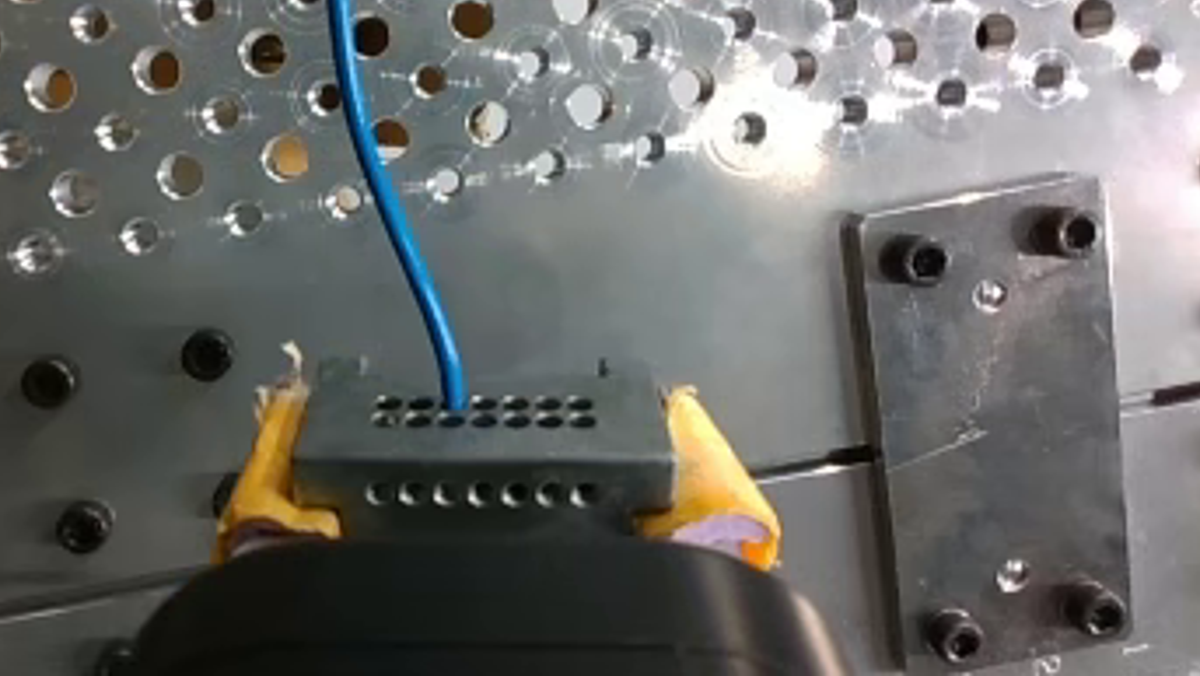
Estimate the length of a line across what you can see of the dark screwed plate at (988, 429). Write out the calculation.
Physical size: about 5.0 cm
Opposite edges: (870, 440), (1117, 411)
Size in pixels = sqrt((1117 - 870)^2 + (440 - 411)^2) = 249 px
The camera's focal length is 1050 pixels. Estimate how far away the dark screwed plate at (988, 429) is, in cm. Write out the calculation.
Distance from the camera = focal length * physical size / size in pixels = 1050 * 5.0 / 249 = 21.1 cm
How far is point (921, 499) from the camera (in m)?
0.22
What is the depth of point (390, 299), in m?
0.21
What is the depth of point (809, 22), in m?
0.20
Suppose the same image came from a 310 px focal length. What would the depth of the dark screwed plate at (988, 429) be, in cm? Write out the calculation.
Distance from the camera = focal length * physical size / size in pixels = 310 * 5.0 / 249 = 6.2 cm
